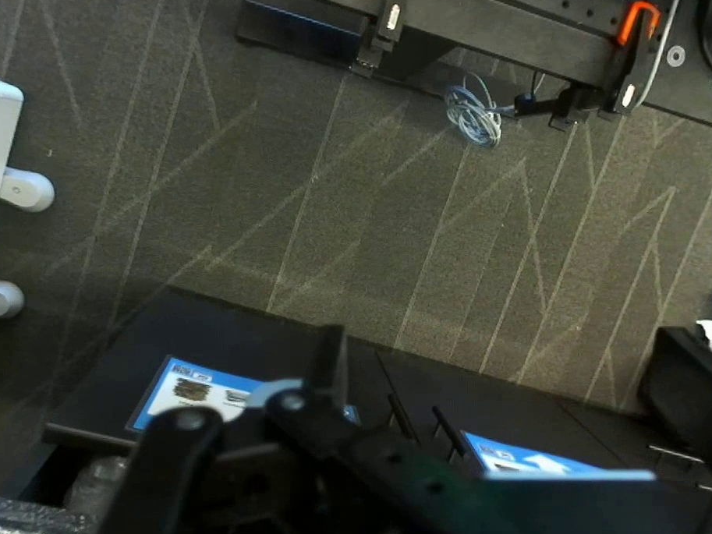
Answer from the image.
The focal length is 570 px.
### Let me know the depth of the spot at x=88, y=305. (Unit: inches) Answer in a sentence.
I'd say 49.1 inches.

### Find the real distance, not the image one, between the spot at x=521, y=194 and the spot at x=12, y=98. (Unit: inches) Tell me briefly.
40.6 inches or so.

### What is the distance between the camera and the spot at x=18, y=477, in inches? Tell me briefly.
Maybe 21.8 inches.

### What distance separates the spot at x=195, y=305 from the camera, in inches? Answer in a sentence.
The spot at x=195, y=305 sits about 44.9 inches away.

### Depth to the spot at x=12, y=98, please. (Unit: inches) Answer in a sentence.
I'd say 42.8 inches.

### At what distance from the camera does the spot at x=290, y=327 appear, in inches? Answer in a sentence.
It's about 47.0 inches away.

